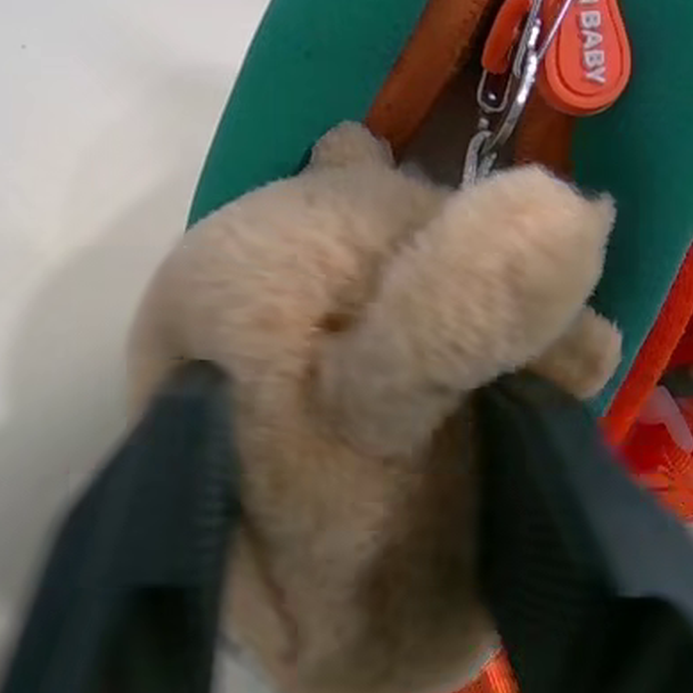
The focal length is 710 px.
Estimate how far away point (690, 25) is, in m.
0.091
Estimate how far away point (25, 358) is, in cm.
27.0
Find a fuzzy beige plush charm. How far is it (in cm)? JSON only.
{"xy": [369, 421], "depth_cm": 8.2}
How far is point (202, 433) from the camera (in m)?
0.073
